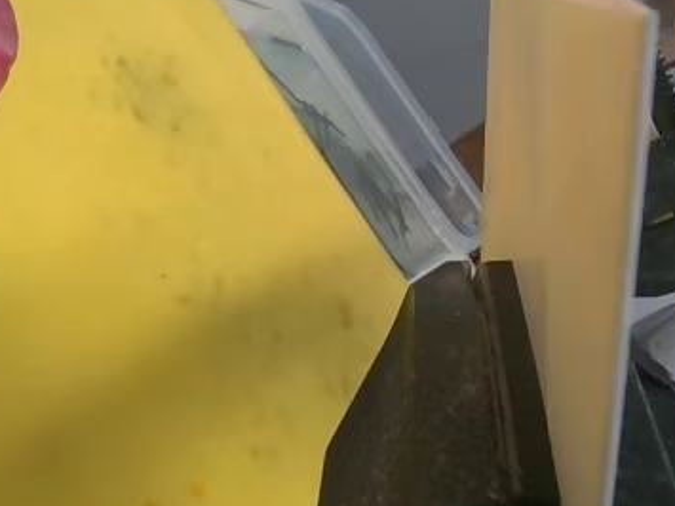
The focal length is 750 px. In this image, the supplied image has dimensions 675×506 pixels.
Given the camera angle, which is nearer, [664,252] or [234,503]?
[664,252]

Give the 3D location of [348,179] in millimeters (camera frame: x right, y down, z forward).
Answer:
(8, -44, 467)

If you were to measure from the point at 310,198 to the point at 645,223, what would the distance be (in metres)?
0.280

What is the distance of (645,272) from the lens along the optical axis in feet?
0.461

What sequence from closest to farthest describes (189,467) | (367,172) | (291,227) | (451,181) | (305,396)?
1. (189,467)
2. (305,396)
3. (291,227)
4. (367,172)
5. (451,181)

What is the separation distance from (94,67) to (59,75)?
25mm

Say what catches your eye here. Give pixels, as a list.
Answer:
- clear tray (345, 109)

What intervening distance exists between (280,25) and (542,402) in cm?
44.1

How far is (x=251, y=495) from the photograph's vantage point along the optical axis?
0.237m

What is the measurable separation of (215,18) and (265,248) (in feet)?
0.612

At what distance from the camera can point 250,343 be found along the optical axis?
0.284 m

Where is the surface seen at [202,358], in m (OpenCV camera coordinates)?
(-0.044, 0.035, 0.257)

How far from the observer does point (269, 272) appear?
1.067 feet

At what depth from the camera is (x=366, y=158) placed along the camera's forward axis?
0.460m

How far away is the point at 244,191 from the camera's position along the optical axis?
350 mm

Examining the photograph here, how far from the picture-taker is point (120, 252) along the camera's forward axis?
255 mm

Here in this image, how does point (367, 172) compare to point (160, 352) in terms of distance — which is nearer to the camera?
point (160, 352)

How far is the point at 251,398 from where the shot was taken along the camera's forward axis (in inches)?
10.47
